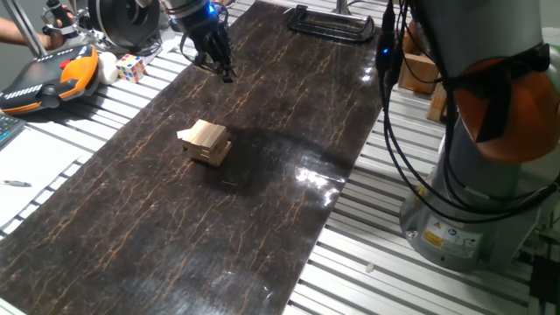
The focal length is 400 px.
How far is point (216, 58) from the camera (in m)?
0.782
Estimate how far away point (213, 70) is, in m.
0.787
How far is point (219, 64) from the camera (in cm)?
79.4
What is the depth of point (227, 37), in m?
0.811
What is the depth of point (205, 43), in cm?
74.5
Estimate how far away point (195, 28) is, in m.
0.716
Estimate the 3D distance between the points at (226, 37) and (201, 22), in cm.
10.3
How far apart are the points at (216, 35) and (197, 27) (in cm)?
6.1
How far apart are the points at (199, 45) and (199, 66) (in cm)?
3.8
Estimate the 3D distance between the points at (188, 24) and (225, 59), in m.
0.119
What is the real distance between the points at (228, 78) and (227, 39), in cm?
7.6
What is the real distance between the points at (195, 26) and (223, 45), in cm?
8.6
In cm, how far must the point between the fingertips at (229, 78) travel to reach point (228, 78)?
1.7
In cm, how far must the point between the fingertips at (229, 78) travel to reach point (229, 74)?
2.2
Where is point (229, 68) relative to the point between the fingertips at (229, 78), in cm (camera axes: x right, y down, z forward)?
0.2, -1.7, -1.4
